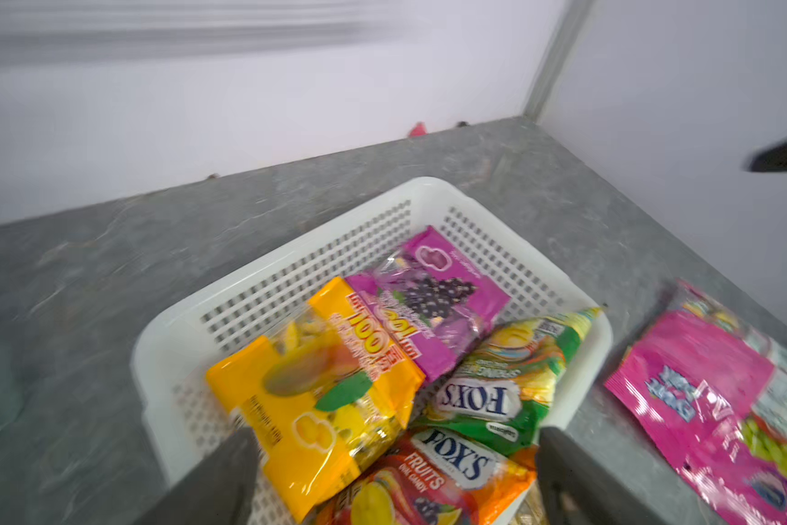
| the white slotted plastic basket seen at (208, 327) distance along gripper axis | 15.4 cm |
| the purple grape bag seen at (435, 302) left-right relation to gripper | Right |
| TCP to the purple grape bag seen at (435, 302) along tool axis | 21.6 cm |
| the white slotted plastic basket lateral displacement relative to the gripper | 15.9 cm left |
